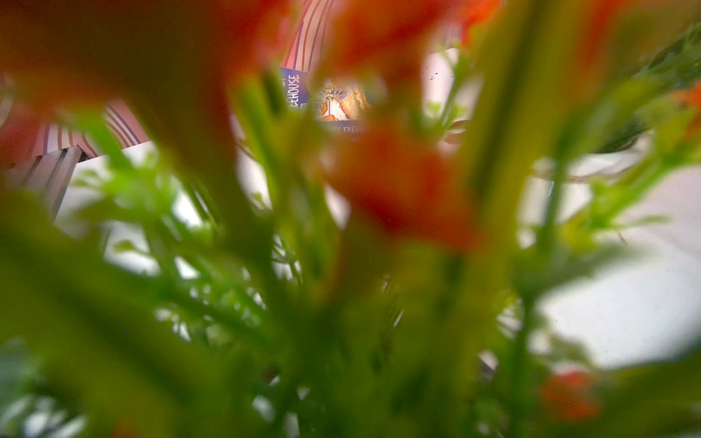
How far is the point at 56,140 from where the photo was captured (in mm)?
364

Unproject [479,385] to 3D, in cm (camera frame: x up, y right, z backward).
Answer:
(-4.9, 4.4, -7.7)

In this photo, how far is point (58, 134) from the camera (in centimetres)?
37.0

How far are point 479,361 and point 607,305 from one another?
163 millimetres

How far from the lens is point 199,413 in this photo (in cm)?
4.9

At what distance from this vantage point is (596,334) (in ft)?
0.46

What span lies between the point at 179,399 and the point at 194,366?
1.18 inches

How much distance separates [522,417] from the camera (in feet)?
0.20

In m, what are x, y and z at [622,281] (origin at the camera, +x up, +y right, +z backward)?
(-0.038, 0.183, -0.158)

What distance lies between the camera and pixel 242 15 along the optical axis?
0.126ft

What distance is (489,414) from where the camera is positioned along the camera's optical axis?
6.8 centimetres

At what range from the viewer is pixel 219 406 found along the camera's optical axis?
49 millimetres

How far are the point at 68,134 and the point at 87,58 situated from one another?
20.35 inches

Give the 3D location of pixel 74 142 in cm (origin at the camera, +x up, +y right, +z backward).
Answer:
(10.6, -38.9, -36.0)

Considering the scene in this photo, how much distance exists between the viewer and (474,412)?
0.06 m

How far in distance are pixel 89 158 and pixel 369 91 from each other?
0.44 metres
